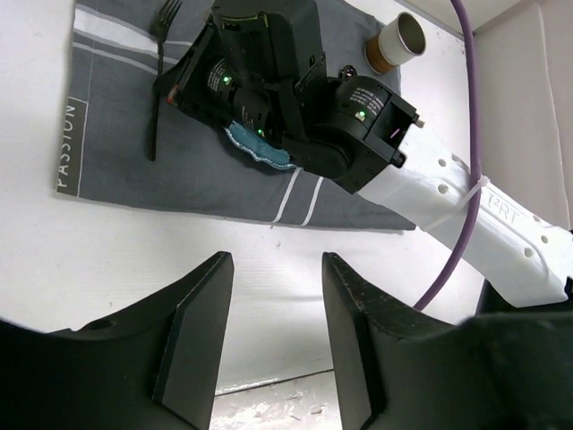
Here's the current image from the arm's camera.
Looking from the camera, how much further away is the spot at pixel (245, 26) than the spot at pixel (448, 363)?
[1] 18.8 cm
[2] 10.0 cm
[1]
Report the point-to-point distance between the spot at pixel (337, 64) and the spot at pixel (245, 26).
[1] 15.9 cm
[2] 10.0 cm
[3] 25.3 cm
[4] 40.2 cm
[4]
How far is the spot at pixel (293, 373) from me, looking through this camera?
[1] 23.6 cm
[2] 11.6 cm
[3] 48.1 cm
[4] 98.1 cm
[3]
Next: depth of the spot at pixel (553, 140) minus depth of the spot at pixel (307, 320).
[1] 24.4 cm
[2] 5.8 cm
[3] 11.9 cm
[1]
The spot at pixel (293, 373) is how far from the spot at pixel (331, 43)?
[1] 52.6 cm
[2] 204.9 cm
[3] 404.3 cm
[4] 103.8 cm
[1]
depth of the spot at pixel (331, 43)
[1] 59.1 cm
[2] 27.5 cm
[1]
